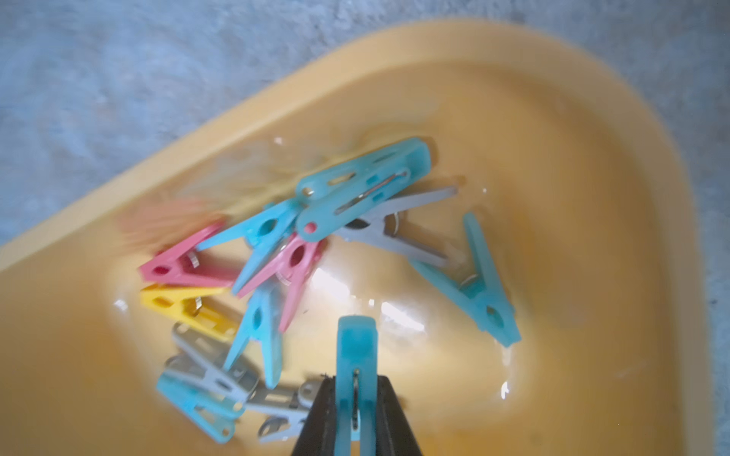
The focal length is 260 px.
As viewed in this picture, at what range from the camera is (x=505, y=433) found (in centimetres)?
12.8

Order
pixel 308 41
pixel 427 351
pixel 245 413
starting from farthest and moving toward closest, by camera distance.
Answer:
1. pixel 245 413
2. pixel 427 351
3. pixel 308 41

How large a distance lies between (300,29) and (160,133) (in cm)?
8.4

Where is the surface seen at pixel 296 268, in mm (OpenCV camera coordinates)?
(-27, 13, 118)

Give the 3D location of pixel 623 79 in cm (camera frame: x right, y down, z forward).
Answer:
(9.5, -5.3, 9.1)

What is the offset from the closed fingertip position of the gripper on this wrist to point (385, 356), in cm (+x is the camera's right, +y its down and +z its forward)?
(1.5, 0.7, 4.1)

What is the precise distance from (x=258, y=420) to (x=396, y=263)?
134mm

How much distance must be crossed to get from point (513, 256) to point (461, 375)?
63 mm

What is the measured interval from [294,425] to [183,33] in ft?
0.627

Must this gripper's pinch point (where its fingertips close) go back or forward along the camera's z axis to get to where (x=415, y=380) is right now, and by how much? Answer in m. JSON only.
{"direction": "forward", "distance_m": 0.042}

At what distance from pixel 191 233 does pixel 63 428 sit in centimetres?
11.6

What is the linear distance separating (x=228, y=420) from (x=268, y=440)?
3.3 centimetres

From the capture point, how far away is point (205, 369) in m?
0.153

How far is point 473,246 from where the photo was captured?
111 millimetres

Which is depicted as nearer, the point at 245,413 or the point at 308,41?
the point at 308,41

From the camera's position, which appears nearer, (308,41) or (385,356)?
(308,41)

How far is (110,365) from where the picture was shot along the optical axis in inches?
6.03

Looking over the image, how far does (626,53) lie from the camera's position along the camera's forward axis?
89mm

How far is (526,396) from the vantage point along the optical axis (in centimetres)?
12.5

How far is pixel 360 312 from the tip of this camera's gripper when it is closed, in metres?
0.039

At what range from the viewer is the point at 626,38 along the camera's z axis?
88mm

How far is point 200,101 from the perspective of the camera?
120mm

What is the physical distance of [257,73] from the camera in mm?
112

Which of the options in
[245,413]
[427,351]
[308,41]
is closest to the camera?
[308,41]

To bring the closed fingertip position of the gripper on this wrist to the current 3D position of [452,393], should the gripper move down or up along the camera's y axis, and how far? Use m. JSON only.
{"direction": "down", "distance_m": 0.026}

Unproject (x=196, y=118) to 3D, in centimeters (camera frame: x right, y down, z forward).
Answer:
(-7.6, -5.4, 12.2)
